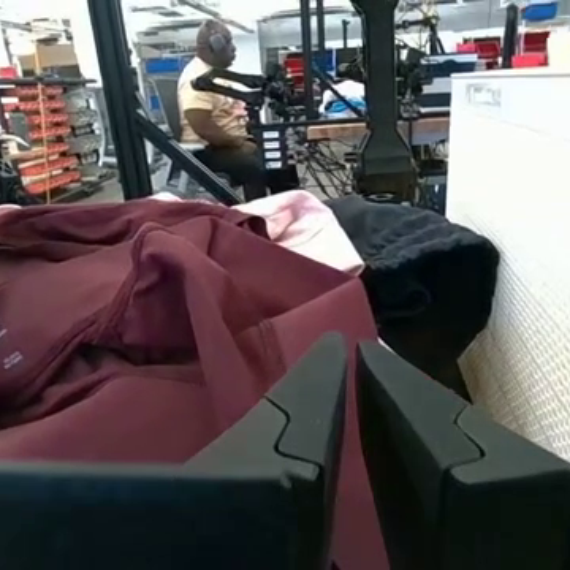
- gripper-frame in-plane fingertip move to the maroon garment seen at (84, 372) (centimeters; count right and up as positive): -9.7, -5.0
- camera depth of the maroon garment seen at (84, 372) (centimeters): 20.8
